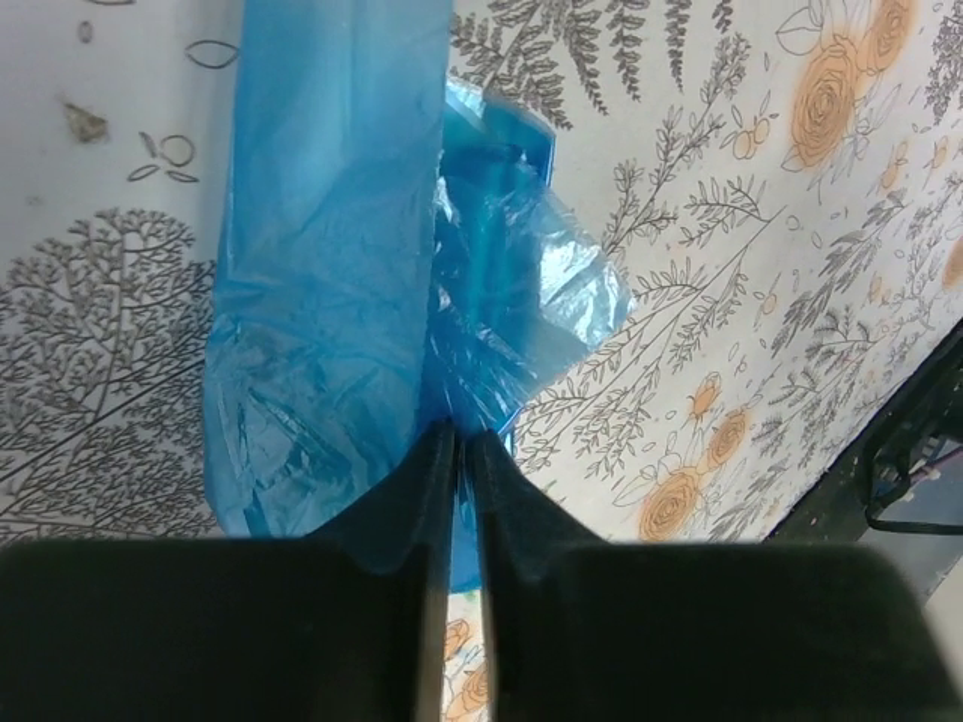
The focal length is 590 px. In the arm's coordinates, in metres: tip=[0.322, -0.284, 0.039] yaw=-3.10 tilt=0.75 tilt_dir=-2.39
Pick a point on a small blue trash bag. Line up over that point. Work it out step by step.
Small blue trash bag: at (372, 319)
Going straight down, the gripper lands at: (427, 410)
Error right in the image ≈ -0.020 m
Error up in the image ≈ 0.034 m
Image right, in the arm's axes = (cos(yaw), sin(yaw)) = (cos(-3.10), sin(-3.10)) = (-0.999, -0.042)
Image up, in the arm's axes = (-sin(yaw), cos(yaw)) = (0.042, -0.999)
Move = error right · image right + error up · image up = -0.020 · (-0.999, -0.042) + 0.034 · (0.042, -0.999) = (0.021, -0.033) m
Target = tip + move = (0.322, -0.284) + (0.021, -0.033) = (0.343, -0.317) m
Length of the move = √(0.021² + (-0.033)²) = 0.039 m
Lined up to begin with (within 0.02 m)? 0.039 ≥ 0.02, so no
